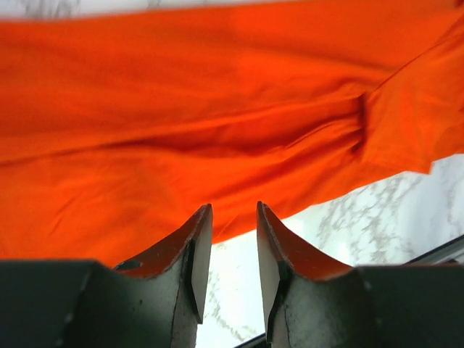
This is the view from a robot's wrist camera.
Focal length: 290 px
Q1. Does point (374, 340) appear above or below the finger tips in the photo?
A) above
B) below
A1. B) below

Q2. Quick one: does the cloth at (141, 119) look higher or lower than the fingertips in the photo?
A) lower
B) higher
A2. B) higher

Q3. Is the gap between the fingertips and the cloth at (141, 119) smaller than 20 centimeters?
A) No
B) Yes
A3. B) Yes

